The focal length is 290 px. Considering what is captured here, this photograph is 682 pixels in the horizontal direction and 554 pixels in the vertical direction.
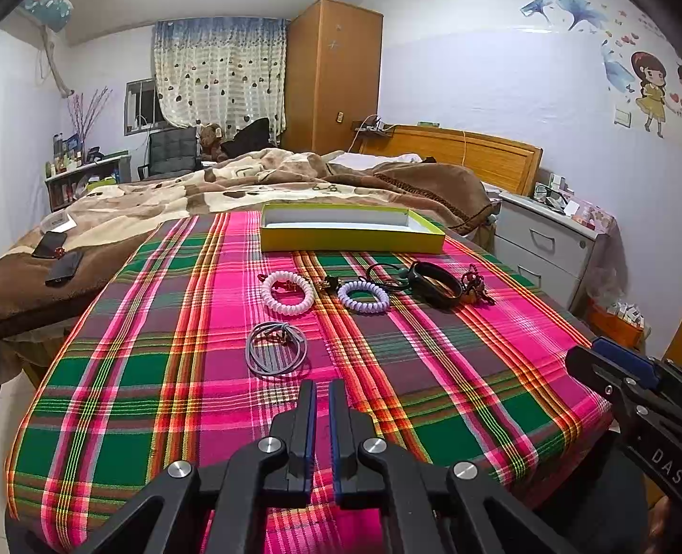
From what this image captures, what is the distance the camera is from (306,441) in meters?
0.076

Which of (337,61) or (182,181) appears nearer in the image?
(182,181)

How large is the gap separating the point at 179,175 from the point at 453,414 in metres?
2.384

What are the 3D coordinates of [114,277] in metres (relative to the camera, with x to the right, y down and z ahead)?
(-0.290, -0.008, 0.294)

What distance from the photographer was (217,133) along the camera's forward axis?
7.281ft

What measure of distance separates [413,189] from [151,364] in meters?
1.137

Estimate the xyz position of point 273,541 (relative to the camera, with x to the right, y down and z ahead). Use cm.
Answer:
(-3.0, 11.9, 8.9)

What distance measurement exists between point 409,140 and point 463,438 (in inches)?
78.79

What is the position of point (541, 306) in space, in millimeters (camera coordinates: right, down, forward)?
(275, 32, 330)

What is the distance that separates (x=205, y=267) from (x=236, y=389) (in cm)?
21.1

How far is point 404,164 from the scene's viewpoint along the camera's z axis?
4.179 feet

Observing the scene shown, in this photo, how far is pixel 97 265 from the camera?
46.3 cm

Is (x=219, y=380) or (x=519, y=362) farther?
(x=519, y=362)

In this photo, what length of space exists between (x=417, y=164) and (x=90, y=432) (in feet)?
4.288

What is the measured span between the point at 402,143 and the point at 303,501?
2.126m

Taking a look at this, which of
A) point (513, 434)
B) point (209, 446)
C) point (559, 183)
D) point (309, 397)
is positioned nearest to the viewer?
point (309, 397)

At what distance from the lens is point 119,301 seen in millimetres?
251

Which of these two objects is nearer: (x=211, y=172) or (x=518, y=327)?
(x=518, y=327)

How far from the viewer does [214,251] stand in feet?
1.261

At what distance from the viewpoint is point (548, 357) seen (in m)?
0.231

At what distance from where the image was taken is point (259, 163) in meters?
1.466

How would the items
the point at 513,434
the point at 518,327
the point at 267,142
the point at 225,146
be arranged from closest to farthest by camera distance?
the point at 513,434
the point at 518,327
the point at 225,146
the point at 267,142

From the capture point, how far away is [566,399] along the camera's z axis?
18.0 centimetres
